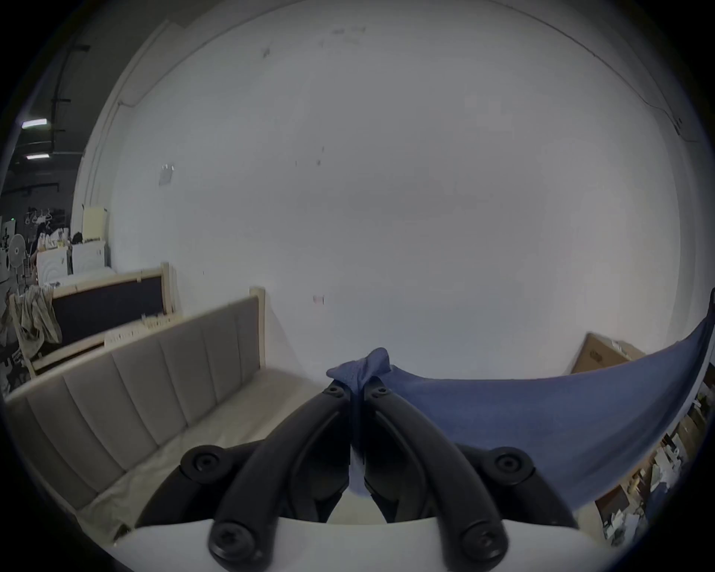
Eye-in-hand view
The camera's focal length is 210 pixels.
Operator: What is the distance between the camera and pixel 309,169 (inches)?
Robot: 29.2 in.
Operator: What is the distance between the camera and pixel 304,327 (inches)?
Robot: 34.2 in.
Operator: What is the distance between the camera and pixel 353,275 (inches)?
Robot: 30.6 in.
